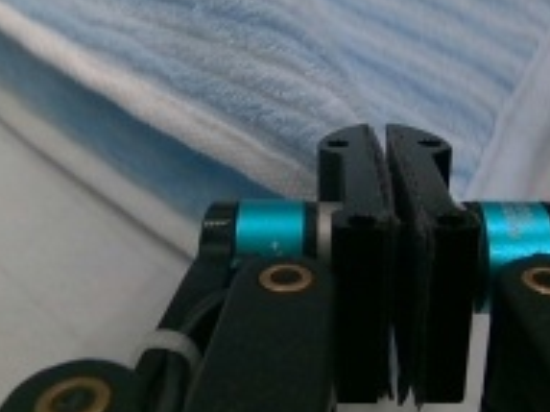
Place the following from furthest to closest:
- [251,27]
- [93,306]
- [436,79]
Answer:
[436,79] > [251,27] > [93,306]

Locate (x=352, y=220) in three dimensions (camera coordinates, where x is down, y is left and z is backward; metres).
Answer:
(0.002, -0.010, -0.081)

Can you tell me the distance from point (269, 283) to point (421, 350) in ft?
0.08

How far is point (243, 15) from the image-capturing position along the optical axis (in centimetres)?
15.5

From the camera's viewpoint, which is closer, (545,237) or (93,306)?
(545,237)

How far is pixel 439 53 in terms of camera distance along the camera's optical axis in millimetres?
181

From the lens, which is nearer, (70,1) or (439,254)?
(439,254)

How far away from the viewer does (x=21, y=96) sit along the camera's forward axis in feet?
0.47

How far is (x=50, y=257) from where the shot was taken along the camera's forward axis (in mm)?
127

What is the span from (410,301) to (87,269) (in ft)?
0.23

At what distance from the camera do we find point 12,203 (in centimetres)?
13.1

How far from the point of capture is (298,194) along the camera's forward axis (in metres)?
0.13

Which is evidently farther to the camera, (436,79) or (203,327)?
(436,79)

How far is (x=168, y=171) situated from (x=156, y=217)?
1.1 cm

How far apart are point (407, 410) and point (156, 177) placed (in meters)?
0.07

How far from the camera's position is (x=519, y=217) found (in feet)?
0.27

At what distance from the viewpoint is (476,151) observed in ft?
0.53

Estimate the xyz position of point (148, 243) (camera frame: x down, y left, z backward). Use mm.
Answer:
(7, 26, -132)

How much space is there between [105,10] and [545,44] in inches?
5.37

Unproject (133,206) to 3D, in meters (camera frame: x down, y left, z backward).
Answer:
(0.000, 0.030, -0.136)

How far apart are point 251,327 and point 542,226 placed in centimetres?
4.2

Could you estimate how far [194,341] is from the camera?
2.83 inches

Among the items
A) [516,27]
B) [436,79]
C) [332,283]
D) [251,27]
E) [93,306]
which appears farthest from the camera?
[516,27]
